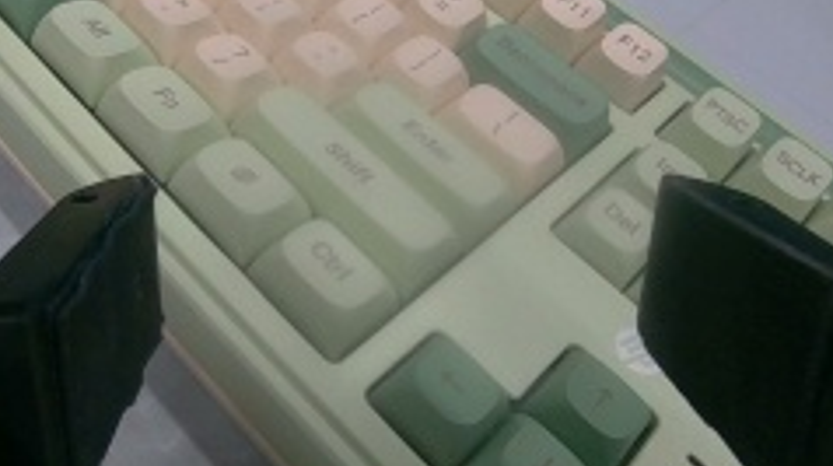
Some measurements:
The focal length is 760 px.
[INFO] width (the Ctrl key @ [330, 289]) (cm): 2
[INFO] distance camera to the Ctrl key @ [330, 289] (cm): 13
